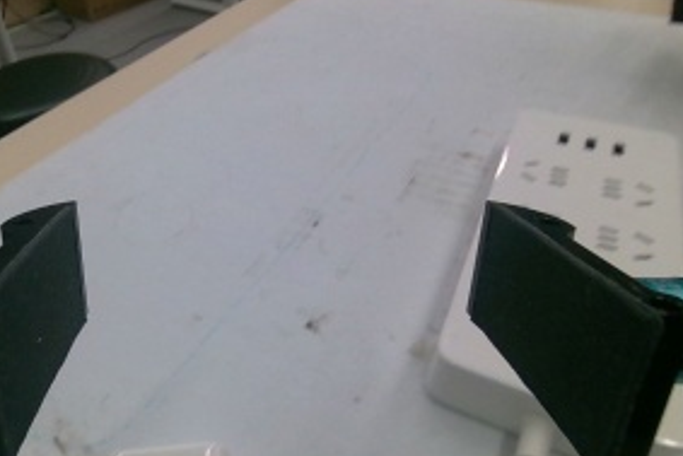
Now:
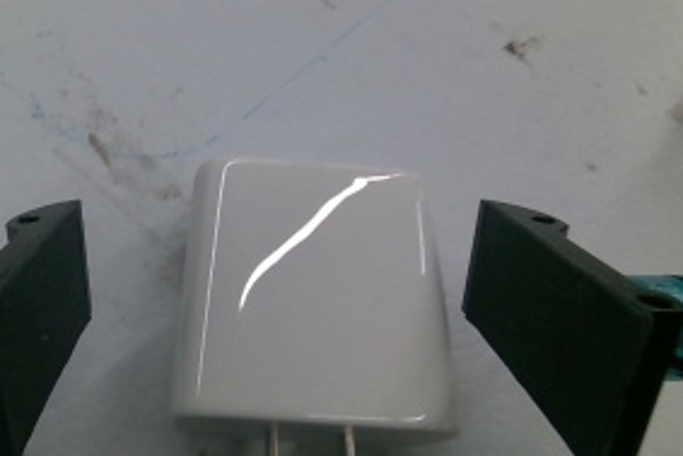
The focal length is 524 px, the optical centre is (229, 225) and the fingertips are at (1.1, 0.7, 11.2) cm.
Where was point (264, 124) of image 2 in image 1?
[158, 410]
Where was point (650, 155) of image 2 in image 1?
[394, 384]
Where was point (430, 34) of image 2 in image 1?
[259, 325]
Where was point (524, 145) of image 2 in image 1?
[315, 393]
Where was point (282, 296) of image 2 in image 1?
out of view
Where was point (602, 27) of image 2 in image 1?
[368, 296]
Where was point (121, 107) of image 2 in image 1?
[73, 415]
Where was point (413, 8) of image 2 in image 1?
[250, 308]
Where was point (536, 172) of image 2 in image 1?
[322, 411]
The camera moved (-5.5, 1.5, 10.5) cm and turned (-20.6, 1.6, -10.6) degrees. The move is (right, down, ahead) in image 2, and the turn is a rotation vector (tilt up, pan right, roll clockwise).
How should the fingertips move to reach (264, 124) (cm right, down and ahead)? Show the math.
Same point in image 1: (158, 410)
Lens distortion: small
Corrected for the turn = (158, 410) rotated by (20.6, -1.6, 10.6) degrees = (133, 199)
Disparity in x = 133 - 264 = -131 px
Pixels from centre = 133 - 229 = -96 px
Depth = (focal length × move right - pixels from centre × move ahead) / disparity = (524 × (-5.5) - (-96) × 10.5) / (-131) = (-2882 - (-1008)) / (-131) = -1874 / (-131) = 14.3 cm
Right of the camera = (x - centre x) × depth / focal length = (264 - 229) × 14.3 / 524 = 1.0 cm
Down from the camera = (y - centre y) × depth / focal length = (124 - 225) × 14.3 / 524 = -2.8 cm
Offset = (right, down, depth) - fingertips = (1.0, -2.8, 14.3) - (1.1, 0.7, 11.2) = (-0.1, -3.5, 3.1) cm
Is that point where the fingertips would close? no
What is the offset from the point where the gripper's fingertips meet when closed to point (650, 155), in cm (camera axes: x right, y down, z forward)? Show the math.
Same point in image 1: (394, 384)
Lens distortion: small
Corrected for the turn = (394, 384) rotated by (20.6, -1.6, 10.6) degrees = (357, 216)
Disparity in x = 357 - 650 = -293 px
Pixels from centre = 357 - 229 = 128 px
Depth = (focal length × move right - pixels from centre × move ahead) / disparity = (524 × (-5.5) - 128 × 10.5) / (-293) = (-2882 - 1344) / (-293) = -4226 / (-293) = 14.4 cm
Right of the camera = (x - centre x) × depth / focal length = (650 - 229) × 14.4 / 524 = 11.6 cm
Down from the camera = (y - centre y) × depth / focal length = (155 - 225) × 14.4 / 524 = -1.9 cm
Offset = (right, down, depth) - fingertips = (11.6, -1.9, 14.4) - (1.1, 0.7, 11.2) = (10.5, -2.6, 3.2) cm
Is that point where the fingertips would close? no
